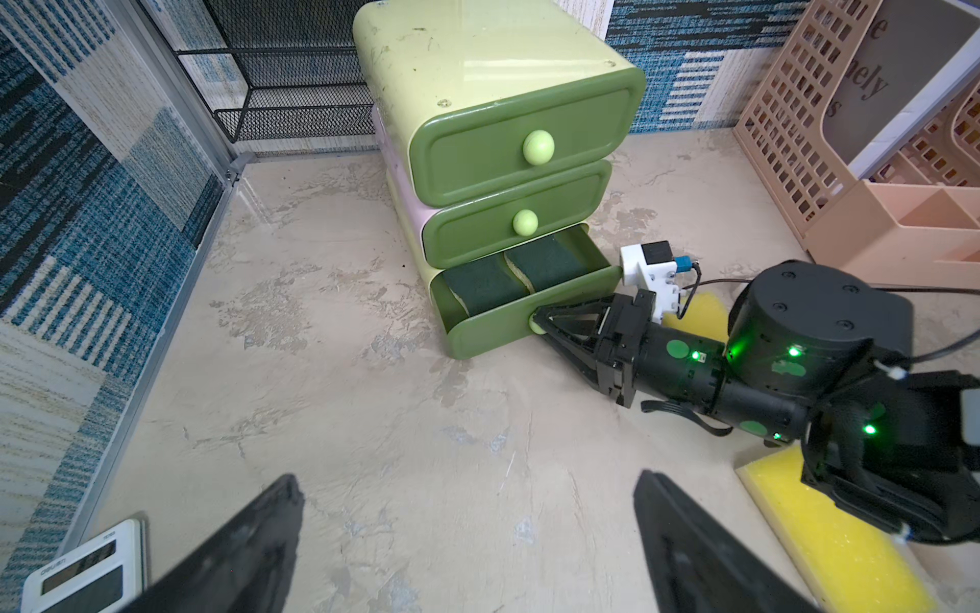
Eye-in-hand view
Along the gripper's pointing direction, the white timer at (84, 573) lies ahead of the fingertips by 9 cm.
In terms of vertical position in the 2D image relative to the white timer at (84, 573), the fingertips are further up.
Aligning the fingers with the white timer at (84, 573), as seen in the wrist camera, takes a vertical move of 21 cm down.
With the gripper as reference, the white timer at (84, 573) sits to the left.
